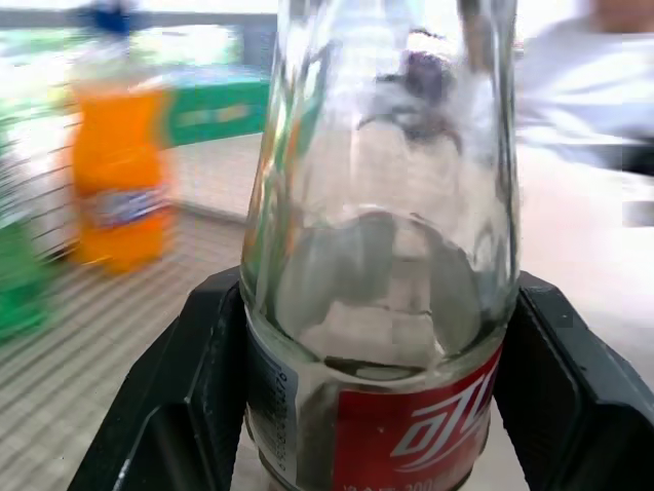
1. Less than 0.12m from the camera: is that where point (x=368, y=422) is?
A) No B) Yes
B
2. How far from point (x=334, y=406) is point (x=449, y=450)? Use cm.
2.2cm.
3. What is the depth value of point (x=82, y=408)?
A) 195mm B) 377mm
A
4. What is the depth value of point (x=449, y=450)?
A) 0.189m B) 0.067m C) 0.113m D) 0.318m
B
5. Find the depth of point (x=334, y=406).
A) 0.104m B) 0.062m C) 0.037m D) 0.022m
B
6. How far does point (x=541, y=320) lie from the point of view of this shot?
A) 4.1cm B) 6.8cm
B
